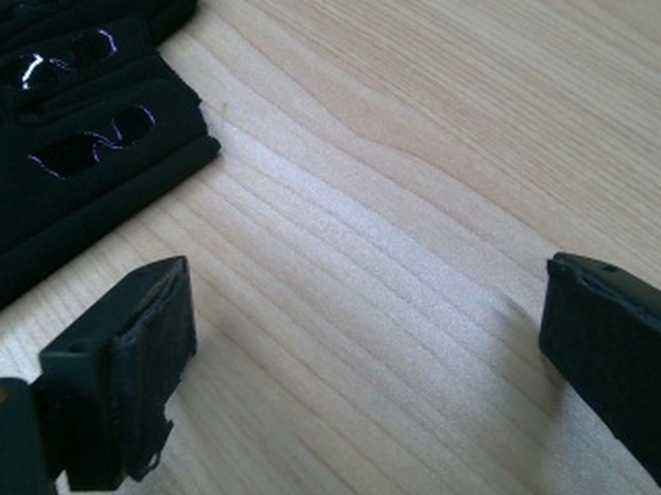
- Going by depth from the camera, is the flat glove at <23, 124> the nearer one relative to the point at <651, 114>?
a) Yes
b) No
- a
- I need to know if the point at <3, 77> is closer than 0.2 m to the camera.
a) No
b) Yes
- b
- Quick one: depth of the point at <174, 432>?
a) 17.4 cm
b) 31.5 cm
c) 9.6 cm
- c
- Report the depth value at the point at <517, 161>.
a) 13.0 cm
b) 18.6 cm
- a
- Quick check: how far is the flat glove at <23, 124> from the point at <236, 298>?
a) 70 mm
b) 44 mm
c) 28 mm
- a
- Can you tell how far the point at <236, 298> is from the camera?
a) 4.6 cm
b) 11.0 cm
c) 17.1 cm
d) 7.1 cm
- b
